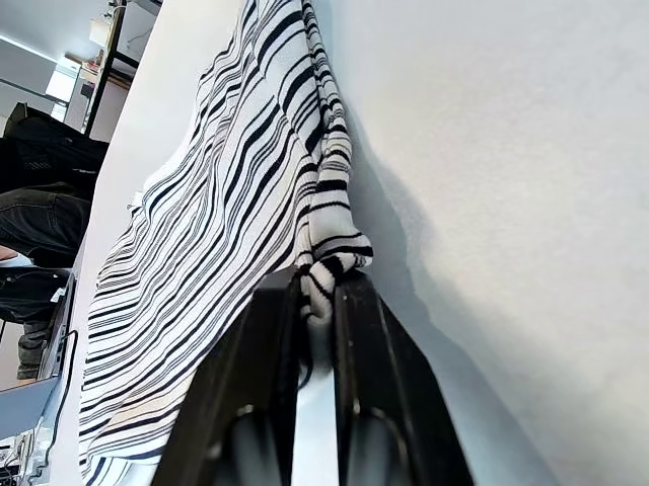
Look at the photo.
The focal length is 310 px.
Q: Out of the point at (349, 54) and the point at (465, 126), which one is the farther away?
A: point at (349, 54)
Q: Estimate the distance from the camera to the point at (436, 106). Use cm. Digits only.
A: 10.2
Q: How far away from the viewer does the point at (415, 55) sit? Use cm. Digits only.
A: 11.3
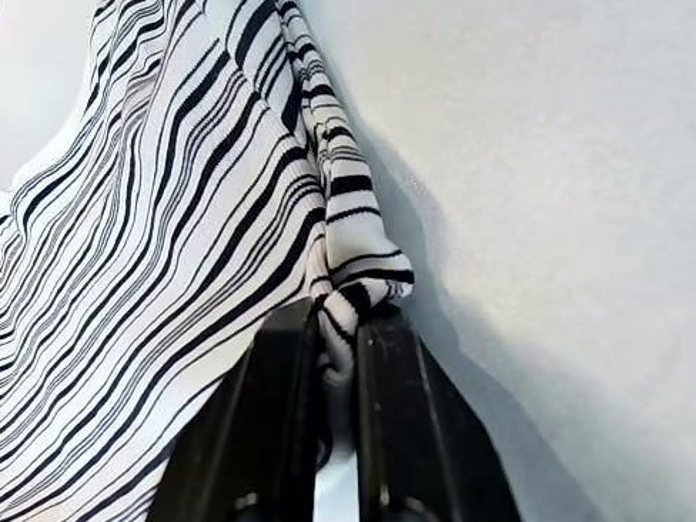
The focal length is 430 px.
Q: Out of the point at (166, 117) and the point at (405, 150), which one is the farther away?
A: point at (166, 117)
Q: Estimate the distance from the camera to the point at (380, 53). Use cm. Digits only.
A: 12.2
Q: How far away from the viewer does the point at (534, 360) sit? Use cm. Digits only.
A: 7.9
